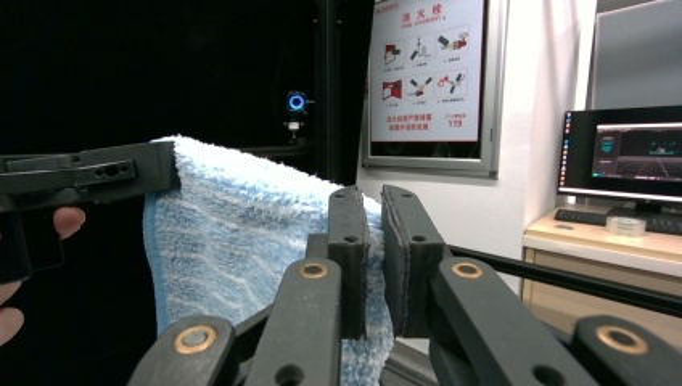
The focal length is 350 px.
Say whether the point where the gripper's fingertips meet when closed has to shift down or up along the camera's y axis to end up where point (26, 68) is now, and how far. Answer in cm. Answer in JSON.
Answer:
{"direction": "up", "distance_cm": 30.9}

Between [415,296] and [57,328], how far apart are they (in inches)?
52.89

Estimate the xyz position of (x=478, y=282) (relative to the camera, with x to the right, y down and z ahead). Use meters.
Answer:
(0.026, 0.017, 0.067)

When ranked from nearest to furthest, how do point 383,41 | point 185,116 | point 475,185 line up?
point 185,116
point 475,185
point 383,41

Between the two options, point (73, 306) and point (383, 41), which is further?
point (383, 41)

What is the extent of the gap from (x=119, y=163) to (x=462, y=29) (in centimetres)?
137.3

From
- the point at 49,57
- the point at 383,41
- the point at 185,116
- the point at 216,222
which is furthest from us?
the point at 383,41

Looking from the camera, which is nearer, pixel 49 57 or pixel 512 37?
pixel 49 57

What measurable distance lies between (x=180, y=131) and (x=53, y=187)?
1105 mm

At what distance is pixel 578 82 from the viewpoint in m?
1.603

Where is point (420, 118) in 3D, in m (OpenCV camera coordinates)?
(0.330, -0.307, 1.439)

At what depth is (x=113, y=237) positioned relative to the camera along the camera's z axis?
1.103 m

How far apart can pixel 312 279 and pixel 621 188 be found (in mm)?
1711

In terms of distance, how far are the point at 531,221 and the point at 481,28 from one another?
2.383 feet

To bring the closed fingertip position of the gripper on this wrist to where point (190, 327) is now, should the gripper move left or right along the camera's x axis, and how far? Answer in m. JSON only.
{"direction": "left", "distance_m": 0.032}

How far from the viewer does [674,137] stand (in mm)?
1245

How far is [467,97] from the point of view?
129.8cm

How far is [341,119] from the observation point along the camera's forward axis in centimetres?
147.0

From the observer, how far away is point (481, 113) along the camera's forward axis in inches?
50.01

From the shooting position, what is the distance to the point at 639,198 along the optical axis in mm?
1331

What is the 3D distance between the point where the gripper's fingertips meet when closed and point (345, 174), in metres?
1.408

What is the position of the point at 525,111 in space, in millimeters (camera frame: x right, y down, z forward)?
(633, -277, 1191)

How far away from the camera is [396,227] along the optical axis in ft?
0.292

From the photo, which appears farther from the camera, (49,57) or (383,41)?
(383,41)

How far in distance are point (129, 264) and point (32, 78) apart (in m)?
0.601

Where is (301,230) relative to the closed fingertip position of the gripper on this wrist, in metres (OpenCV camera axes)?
(-0.021, 0.006, -0.001)

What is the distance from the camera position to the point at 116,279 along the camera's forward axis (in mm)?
1127
